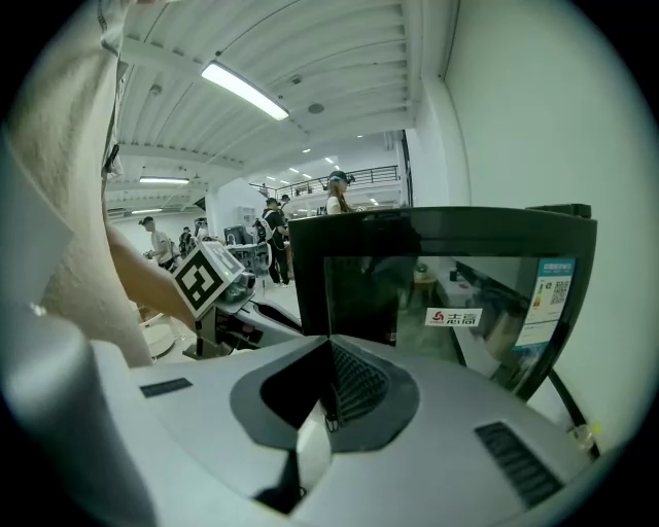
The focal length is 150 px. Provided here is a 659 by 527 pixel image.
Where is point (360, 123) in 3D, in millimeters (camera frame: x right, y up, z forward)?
(551, 2316, 2153)

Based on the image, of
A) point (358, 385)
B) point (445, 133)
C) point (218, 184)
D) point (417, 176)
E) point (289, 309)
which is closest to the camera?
point (358, 385)

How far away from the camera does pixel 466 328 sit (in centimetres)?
12.1

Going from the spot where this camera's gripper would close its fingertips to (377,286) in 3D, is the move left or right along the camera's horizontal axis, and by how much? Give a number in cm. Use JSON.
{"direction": "right", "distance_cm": 5.7}

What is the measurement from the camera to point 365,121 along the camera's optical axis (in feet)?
6.97

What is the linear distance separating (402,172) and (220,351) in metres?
7.36

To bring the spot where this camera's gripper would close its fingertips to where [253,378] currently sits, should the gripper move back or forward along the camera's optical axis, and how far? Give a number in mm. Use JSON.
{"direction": "back", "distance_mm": 51}

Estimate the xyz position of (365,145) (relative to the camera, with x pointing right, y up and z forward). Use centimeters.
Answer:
(160.3, 496.5, 593.5)

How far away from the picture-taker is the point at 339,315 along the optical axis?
17.8 cm

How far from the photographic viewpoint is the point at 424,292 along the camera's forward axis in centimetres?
13.5

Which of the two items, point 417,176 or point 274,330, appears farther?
point 417,176

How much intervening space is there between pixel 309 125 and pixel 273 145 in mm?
985

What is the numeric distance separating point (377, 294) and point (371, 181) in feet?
24.98

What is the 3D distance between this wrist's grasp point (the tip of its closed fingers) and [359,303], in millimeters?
71

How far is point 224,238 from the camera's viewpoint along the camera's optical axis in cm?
433.0

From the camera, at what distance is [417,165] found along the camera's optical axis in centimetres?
230.1

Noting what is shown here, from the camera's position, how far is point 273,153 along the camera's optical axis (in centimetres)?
288.5

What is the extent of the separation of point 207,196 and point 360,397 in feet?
19.07

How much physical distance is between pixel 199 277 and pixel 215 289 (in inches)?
0.98

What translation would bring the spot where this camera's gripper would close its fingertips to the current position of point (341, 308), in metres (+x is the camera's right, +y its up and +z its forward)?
(0.022, -0.006, 0.069)

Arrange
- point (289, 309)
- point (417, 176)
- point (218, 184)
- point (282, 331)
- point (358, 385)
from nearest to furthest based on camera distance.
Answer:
point (358, 385) → point (282, 331) → point (289, 309) → point (417, 176) → point (218, 184)

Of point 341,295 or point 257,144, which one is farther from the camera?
point 257,144

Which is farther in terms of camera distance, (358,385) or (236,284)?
(236,284)

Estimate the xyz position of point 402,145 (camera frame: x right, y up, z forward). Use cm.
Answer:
(310.3, 475.0, 539.9)

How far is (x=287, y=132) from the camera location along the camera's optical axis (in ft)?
7.81

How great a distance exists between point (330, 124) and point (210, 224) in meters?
4.47

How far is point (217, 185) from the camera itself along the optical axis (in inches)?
150.67
